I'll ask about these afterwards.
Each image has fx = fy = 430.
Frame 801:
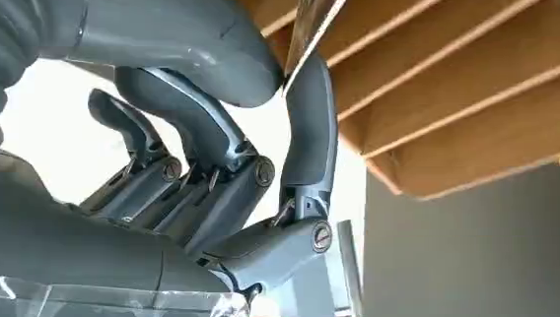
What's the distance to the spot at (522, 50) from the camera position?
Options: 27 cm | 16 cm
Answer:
16 cm
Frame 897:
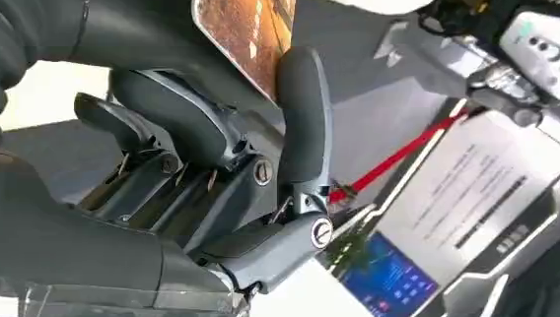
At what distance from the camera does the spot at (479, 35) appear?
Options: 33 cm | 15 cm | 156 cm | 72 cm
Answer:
156 cm
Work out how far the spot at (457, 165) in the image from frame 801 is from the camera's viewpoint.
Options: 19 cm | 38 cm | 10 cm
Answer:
19 cm
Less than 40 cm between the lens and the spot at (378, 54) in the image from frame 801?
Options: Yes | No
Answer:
Yes
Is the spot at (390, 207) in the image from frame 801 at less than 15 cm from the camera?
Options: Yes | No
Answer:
No
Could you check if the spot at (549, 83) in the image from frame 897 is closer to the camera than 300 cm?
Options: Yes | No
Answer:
Yes
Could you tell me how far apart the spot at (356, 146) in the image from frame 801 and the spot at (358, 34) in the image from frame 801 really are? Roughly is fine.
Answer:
6 cm
